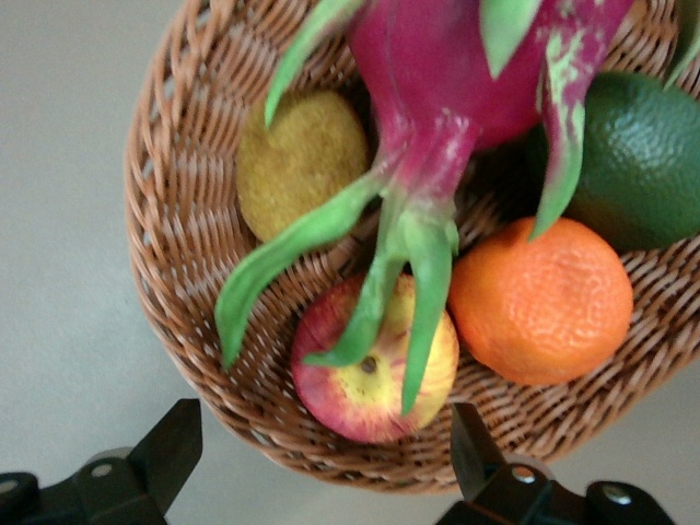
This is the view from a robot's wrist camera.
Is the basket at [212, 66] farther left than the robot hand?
Yep
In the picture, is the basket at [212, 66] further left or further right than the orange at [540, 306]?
Left
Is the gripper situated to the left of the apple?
Yep
